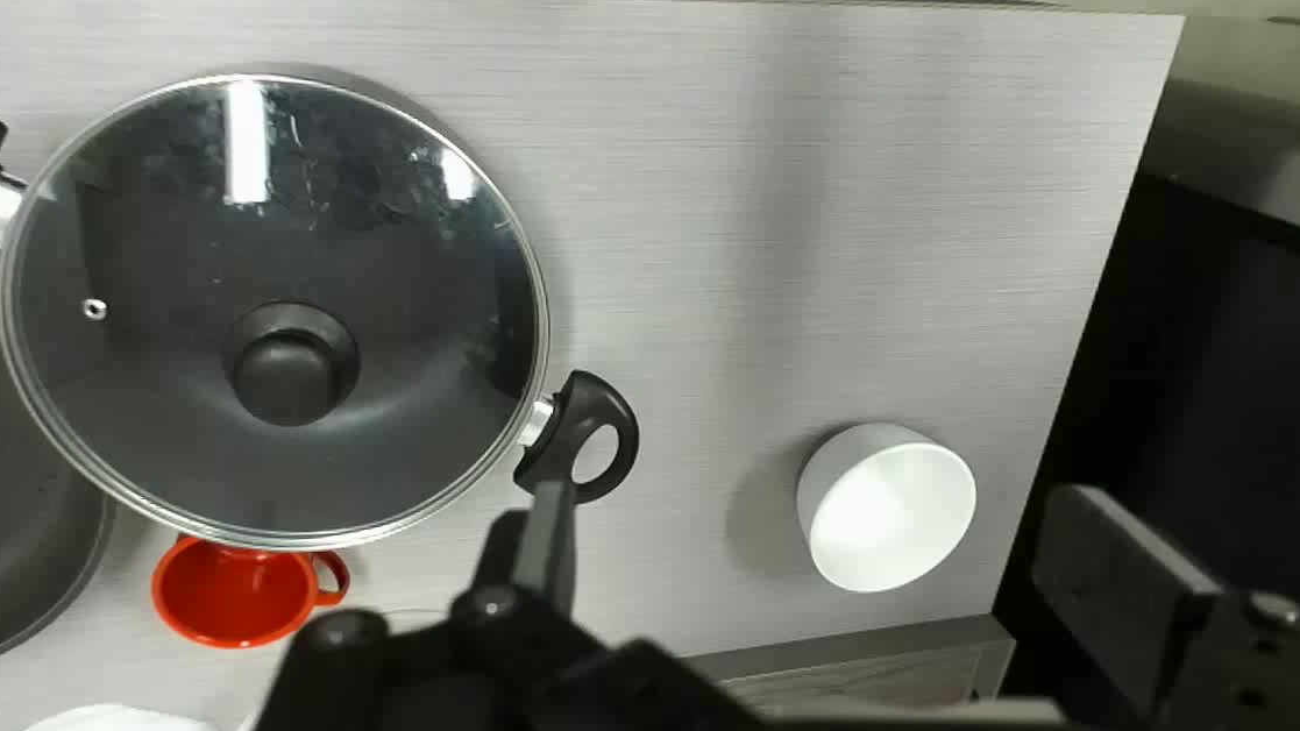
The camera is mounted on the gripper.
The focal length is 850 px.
Prompt: Judging by the image, how wide do you think the lid at pixel column 165, row 229 is?
Response: 25.4 cm

Prompt: When you look at this picture and think about how far things are from the camera, which would you say is nearer, the lid at pixel column 165, row 229 or the table at pixel column 668, row 207?
Response: The lid

